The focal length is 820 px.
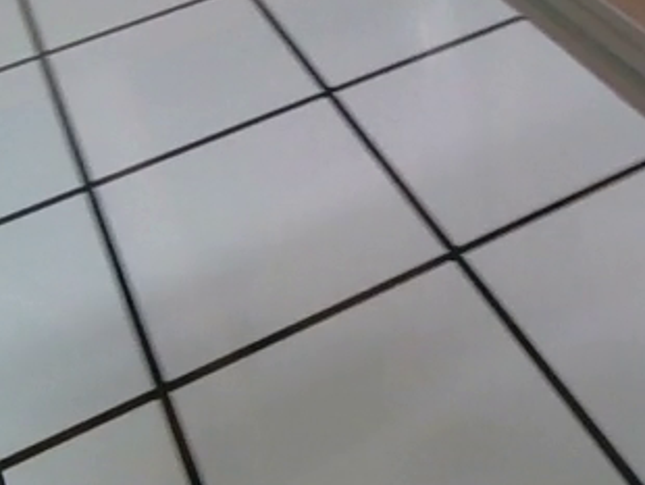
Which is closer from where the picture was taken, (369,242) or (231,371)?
(231,371)

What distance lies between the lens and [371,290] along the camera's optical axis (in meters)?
0.265

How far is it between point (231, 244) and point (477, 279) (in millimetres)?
85

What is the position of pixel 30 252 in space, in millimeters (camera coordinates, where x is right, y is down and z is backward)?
(-103, 3, -299)

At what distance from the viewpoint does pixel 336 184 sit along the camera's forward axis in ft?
0.980

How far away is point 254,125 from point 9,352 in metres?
0.123

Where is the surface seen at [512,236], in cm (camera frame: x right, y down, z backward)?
(6.3, -0.2, -27.0)

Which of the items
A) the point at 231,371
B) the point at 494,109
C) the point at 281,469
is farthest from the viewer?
the point at 494,109

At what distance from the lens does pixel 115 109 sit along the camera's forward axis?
1.143 feet

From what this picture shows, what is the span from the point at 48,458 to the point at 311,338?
0.081 m

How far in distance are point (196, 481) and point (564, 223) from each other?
141 millimetres

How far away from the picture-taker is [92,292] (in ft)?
0.923

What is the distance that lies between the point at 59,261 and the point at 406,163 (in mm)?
127

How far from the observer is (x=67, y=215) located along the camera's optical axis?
308 mm

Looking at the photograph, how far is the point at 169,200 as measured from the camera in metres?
0.305

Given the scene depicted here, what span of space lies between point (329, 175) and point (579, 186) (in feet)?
0.294

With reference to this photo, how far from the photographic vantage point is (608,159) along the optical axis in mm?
287

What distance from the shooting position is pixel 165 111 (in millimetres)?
342

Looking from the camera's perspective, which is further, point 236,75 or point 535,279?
point 236,75

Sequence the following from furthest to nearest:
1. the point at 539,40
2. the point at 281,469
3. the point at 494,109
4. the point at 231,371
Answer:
the point at 539,40 > the point at 494,109 > the point at 231,371 > the point at 281,469

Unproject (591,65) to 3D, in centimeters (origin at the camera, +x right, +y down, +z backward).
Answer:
(11.7, -7.7, -34.5)

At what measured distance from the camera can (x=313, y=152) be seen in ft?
1.022
